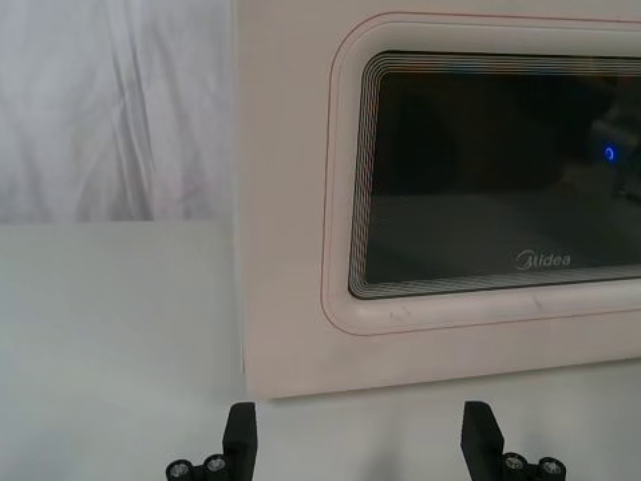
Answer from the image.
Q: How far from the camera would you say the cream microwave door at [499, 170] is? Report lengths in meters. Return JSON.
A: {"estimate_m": 0.265}
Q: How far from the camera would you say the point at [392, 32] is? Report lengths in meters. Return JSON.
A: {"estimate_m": 0.215}
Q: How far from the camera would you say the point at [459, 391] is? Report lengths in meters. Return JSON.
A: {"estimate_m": 0.322}
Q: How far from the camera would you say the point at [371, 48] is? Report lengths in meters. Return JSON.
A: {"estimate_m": 0.216}
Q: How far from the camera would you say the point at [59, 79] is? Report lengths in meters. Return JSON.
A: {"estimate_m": 0.540}
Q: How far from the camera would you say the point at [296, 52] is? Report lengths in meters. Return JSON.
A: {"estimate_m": 0.209}
